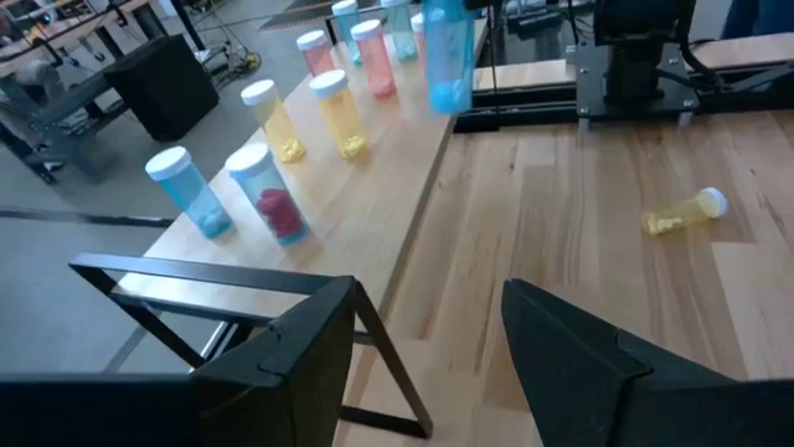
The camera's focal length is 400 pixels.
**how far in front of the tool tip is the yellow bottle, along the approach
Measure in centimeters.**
Approx. 24.1 cm.

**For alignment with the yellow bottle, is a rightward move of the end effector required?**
Yes.

